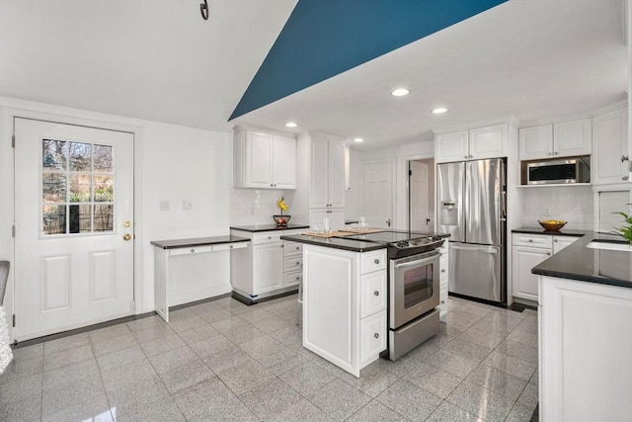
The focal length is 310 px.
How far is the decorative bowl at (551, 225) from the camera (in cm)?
364.6
